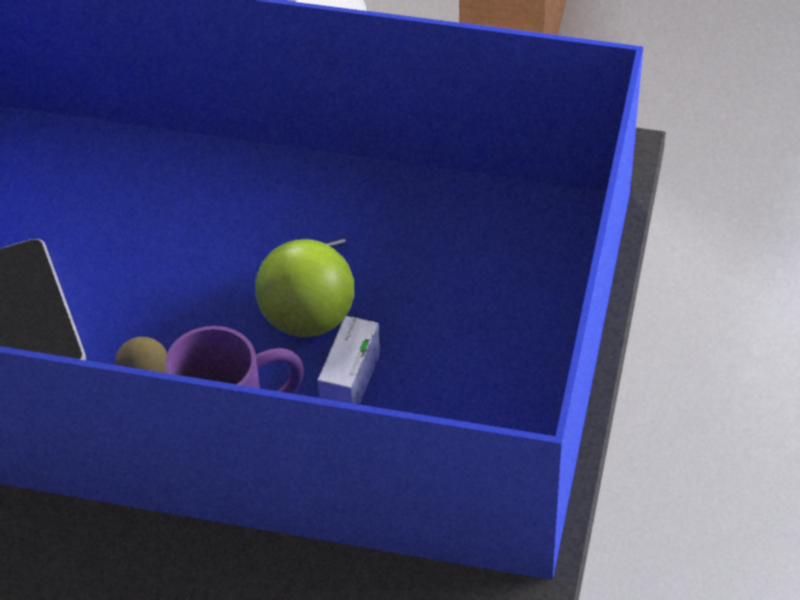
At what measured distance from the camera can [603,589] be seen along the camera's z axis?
2377 millimetres

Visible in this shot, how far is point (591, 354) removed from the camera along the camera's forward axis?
1.493m

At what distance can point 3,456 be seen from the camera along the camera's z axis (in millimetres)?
1475

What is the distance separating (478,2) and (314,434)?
153.9cm

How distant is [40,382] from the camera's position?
1390 mm

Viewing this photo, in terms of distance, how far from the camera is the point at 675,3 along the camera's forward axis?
3067 mm

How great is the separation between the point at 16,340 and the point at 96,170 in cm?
20.4

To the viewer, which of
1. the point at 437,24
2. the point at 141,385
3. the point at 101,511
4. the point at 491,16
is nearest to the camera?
the point at 141,385

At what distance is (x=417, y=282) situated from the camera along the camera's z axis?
1626mm

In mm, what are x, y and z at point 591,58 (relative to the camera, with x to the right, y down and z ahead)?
(155, -195, 1576)

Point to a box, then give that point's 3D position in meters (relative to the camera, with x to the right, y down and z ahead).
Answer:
(350, 361), at (-0.039, 0.048, 1.520)

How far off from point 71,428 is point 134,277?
0.240 m

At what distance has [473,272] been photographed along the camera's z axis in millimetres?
1631

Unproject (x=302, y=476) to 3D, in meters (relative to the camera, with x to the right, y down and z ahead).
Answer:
(-0.070, 0.127, 1.407)

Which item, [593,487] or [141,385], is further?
[593,487]

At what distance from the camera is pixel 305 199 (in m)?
1.690

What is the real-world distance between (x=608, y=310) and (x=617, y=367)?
6.0 centimetres

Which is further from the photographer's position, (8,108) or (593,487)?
(8,108)
